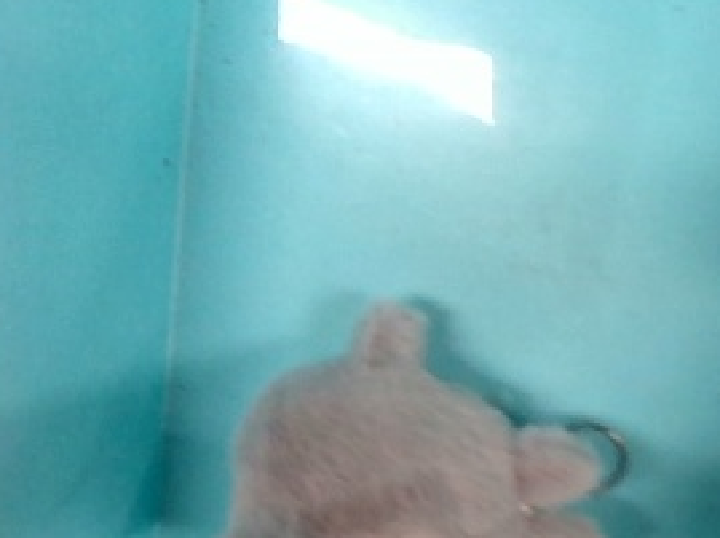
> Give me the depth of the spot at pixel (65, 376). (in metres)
about 0.300 m
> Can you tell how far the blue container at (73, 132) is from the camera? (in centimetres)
about 28.4 cm
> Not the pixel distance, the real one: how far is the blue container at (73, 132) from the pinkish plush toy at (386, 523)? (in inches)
about 5.1 in
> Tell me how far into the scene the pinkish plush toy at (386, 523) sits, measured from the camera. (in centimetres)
about 27.8 cm
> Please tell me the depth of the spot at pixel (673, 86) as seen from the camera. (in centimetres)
about 30.5 cm
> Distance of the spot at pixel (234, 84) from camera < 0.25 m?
no
